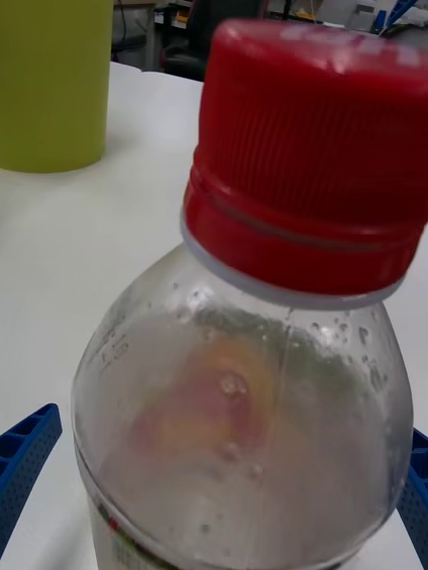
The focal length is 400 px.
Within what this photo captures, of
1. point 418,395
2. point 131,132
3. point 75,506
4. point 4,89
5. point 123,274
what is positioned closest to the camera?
point 75,506

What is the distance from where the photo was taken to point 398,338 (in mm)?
316

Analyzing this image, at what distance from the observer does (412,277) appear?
386 mm

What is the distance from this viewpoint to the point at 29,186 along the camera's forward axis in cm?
43.2

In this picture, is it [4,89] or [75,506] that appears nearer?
[75,506]

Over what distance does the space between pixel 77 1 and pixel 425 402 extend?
44.8cm

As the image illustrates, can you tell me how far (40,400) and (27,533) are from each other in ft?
0.241

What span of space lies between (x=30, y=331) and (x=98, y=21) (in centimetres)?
32.1

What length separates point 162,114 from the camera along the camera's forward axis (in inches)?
26.28

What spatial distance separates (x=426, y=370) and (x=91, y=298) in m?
0.259

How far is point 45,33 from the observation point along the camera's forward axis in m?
0.373

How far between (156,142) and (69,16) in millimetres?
209

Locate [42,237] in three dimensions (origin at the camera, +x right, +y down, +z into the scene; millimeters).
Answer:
(-156, -43, 361)

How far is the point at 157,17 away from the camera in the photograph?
3029 mm

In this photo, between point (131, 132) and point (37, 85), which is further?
point (131, 132)

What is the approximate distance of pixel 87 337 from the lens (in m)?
0.276

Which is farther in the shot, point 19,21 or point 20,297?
point 19,21

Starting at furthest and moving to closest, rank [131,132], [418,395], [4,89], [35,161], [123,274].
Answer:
[131,132]
[35,161]
[4,89]
[123,274]
[418,395]

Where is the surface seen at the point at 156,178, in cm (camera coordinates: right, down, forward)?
(-6.9, -12.8, 48.2)

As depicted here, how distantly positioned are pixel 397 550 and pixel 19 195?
1.419ft

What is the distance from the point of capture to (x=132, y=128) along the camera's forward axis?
60.1cm

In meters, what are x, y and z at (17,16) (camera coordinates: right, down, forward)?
(-0.174, -0.237, 0.357)

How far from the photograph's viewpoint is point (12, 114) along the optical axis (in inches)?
16.26
